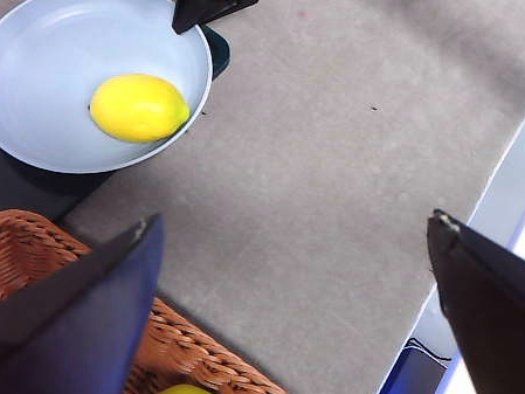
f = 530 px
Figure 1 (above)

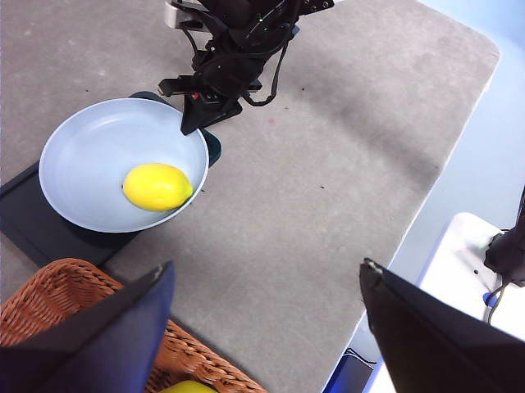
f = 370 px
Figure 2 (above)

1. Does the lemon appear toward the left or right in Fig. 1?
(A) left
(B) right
(A)
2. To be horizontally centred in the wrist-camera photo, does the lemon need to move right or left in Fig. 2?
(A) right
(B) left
(A)
